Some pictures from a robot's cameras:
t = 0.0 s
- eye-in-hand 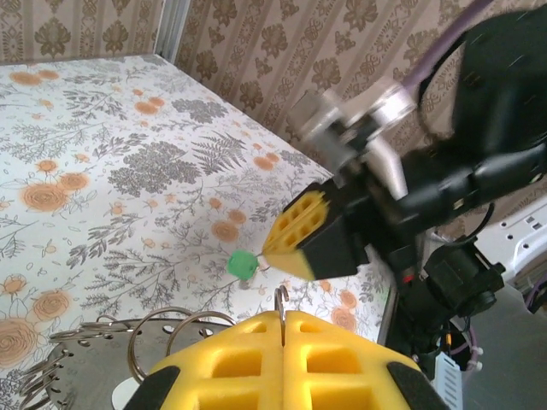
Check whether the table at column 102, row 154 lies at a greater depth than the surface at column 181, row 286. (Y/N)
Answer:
Y
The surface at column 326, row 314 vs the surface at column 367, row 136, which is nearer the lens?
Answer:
The surface at column 367, row 136.
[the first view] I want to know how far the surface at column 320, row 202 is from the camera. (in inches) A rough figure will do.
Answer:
About 9 in.
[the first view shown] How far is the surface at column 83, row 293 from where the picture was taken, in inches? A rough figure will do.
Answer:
Estimated at 13 in.
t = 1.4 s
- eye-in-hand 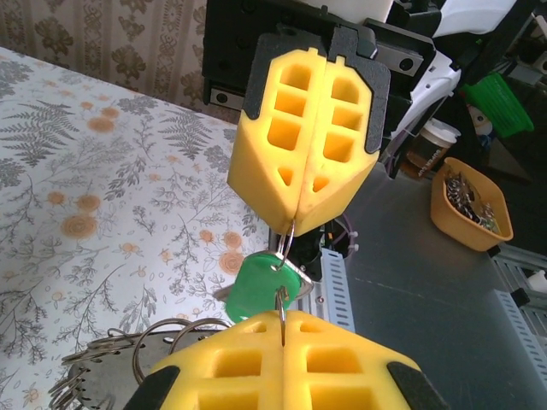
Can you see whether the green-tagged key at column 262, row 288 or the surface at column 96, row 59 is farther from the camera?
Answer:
Farther: the surface at column 96, row 59
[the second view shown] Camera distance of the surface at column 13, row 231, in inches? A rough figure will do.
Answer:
Looks like 15 in.
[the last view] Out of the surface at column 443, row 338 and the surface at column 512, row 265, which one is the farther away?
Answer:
The surface at column 512, row 265.
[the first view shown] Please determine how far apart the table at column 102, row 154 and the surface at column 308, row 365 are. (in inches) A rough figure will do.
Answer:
My estimate is 19 in.
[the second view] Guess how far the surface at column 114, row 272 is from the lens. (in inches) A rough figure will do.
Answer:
It's 16 in away.
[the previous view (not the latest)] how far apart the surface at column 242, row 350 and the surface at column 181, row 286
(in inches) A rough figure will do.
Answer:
Estimated: 13 in.
